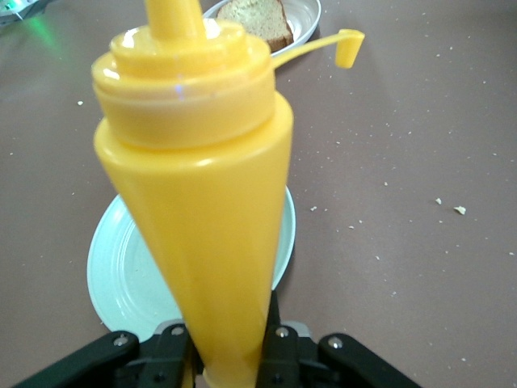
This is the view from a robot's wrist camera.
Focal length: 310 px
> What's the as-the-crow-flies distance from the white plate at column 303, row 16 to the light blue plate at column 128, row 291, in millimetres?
Close to 425 mm.
